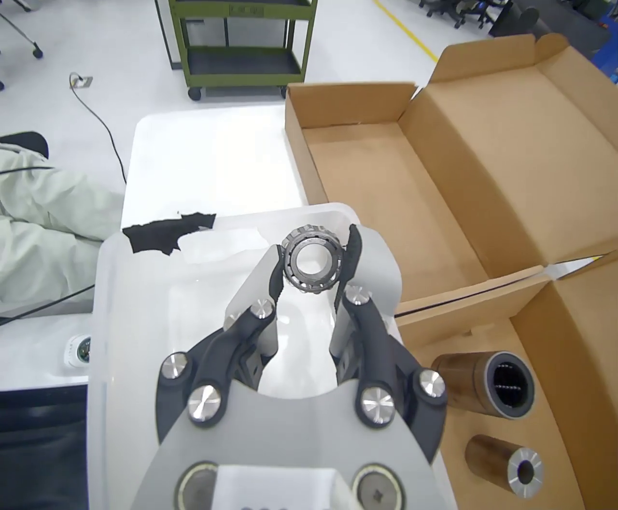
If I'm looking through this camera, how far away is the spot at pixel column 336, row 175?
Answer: ~32.8 cm
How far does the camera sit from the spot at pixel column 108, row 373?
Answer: ~13.1 cm
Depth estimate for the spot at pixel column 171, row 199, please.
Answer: ~29.3 cm
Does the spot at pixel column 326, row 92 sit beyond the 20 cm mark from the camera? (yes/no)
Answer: yes
